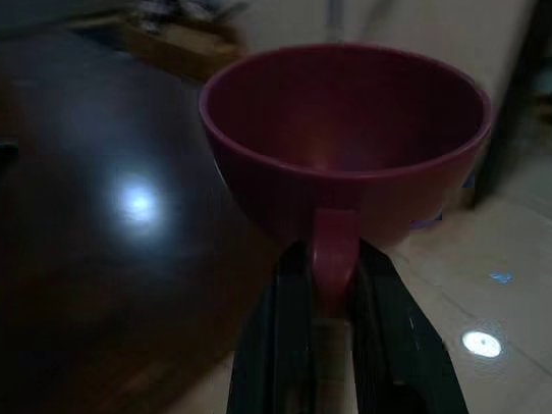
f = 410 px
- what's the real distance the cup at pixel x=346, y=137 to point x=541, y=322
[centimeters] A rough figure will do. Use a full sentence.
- distance from the cup at pixel x=346, y=137 to point x=541, y=322 is roughly 96 centimetres
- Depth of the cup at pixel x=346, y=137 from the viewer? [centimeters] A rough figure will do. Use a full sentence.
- The camera sees the cup at pixel x=346, y=137 at a depth of 18 centimetres.
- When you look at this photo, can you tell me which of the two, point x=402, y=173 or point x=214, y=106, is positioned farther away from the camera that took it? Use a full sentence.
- Comparing point x=214, y=106 and point x=402, y=173, the more distant object is point x=214, y=106.
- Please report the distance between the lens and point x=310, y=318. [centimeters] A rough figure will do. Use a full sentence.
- From the viewpoint of this photo, point x=310, y=318 is 7 centimetres away.
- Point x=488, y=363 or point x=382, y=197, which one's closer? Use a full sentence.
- Of point x=382, y=197 and point x=488, y=363, the shallower in depth is point x=382, y=197.
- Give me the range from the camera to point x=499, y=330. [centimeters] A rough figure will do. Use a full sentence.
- Looking through the camera, point x=499, y=330 is about 91 centimetres away.
